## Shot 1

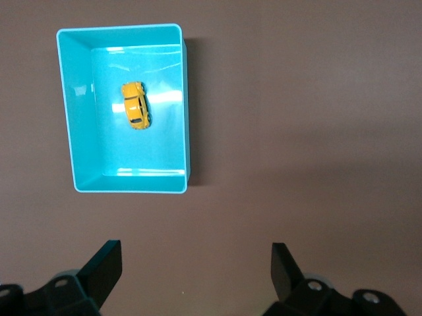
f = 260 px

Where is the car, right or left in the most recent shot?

left

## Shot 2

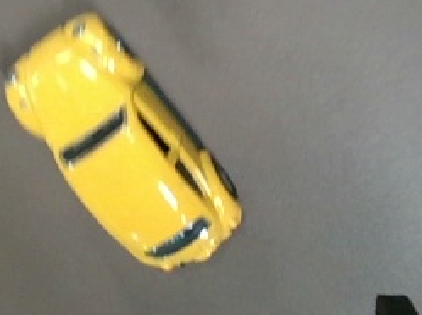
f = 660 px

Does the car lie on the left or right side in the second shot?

left

